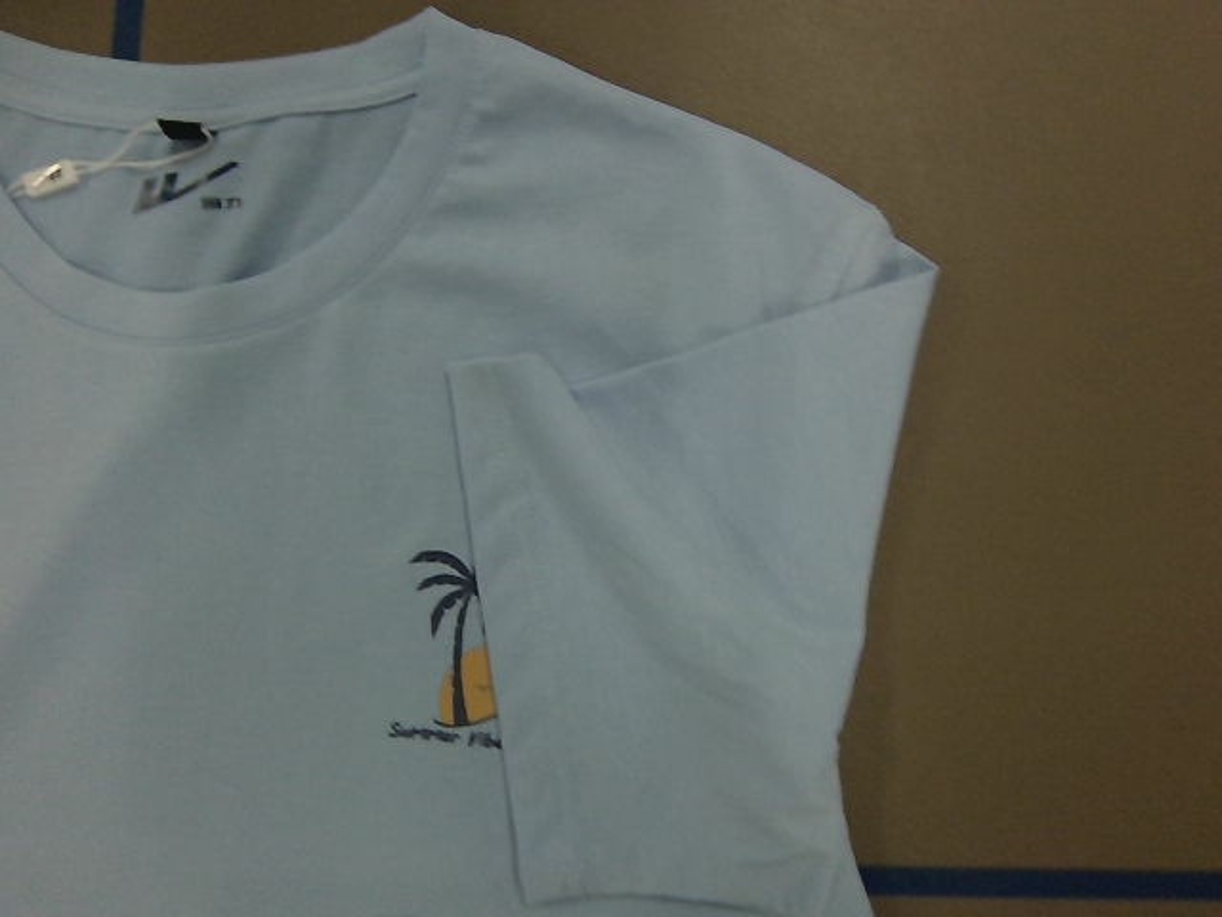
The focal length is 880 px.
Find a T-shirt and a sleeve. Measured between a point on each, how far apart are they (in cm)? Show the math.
T-shirt: at (451, 405), depth ~ 30.0 cm
Sleeve: at (676, 511), depth ~ 29.7 cm
Offset in the image plane ~ 8.4 cm
Depth offset = 30.0 - 29.7 = 0.3 cm
Straight-line distance = sqrt(offset in the image plane**2 + depth offset**2) = sqrt(8.4**2 + 0.3**2) = 8.4 cm
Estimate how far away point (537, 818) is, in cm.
29.0
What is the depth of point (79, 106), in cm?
30.7
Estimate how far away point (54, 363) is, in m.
0.30
